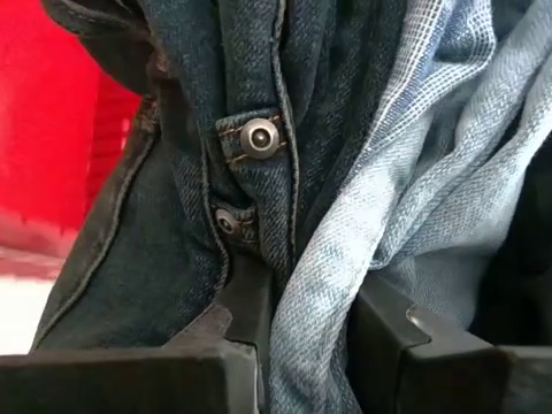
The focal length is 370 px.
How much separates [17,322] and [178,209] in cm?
51.3

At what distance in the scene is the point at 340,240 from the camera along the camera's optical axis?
0.258ft

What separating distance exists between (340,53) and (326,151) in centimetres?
2.2

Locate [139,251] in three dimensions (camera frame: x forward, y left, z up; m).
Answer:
(0.104, 0.039, -0.013)

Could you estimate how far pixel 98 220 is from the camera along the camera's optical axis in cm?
10.8

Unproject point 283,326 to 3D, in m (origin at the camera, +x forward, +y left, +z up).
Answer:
(0.078, -0.002, -0.025)

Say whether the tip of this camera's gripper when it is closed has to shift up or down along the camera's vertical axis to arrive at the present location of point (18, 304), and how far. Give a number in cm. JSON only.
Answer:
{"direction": "down", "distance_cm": 10.8}

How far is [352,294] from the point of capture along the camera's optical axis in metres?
0.081

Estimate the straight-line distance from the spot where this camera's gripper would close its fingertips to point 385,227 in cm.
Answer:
3.3

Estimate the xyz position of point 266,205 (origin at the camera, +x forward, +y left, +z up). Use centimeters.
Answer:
(8.8, 0.2, 0.0)

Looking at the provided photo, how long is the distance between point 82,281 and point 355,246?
0.252ft

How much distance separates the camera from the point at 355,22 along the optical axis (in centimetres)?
8.4

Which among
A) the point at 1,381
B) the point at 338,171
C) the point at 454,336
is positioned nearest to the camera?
the point at 1,381

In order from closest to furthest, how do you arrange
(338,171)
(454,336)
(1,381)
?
(1,381) → (454,336) → (338,171)

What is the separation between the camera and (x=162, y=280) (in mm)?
102

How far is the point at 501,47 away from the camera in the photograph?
8.6 cm

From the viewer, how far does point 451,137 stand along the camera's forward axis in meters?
0.089

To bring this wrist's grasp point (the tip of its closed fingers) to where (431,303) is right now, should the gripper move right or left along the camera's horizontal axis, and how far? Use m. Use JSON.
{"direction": "right", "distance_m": 0.036}

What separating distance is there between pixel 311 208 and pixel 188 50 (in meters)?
0.045

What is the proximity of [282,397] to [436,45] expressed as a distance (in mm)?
81

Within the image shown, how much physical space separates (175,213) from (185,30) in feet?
0.152

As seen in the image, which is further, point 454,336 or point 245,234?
point 245,234

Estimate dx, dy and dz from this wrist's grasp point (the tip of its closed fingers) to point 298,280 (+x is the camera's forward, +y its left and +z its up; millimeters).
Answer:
(-30, 4, 4)

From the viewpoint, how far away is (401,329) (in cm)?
6.4

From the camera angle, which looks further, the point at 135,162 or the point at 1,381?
the point at 135,162

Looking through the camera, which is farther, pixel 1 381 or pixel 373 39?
pixel 373 39

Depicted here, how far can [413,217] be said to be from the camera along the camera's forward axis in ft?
0.284
